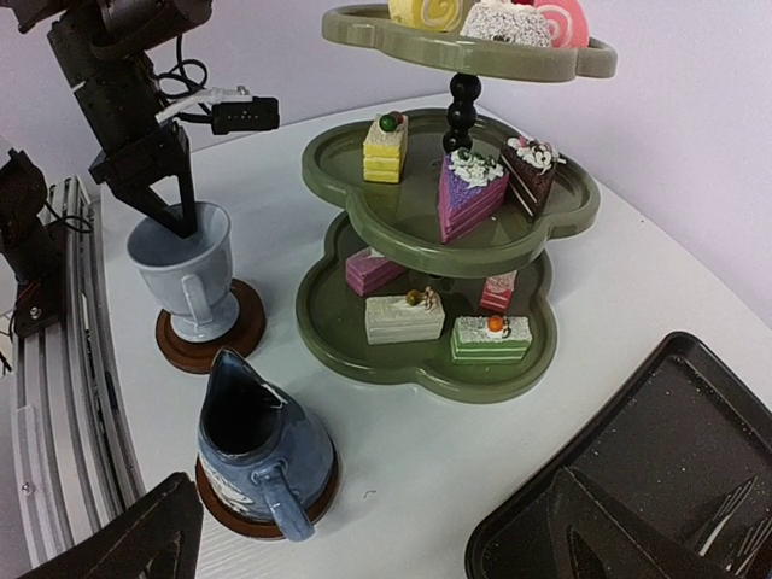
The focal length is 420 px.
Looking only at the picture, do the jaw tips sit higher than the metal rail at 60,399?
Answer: no
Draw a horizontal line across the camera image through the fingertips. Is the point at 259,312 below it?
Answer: no
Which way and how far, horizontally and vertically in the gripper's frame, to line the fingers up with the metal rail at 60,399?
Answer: left: 28.8 centimeters; down: 13.3 centimeters
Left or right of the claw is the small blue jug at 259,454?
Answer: left
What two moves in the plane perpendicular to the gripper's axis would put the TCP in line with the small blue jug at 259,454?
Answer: left: 6.2 centimeters; down: 8.2 centimeters
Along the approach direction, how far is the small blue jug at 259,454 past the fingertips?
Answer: 8.5 centimeters
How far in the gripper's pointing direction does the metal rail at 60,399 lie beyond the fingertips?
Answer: 16.2 centimeters
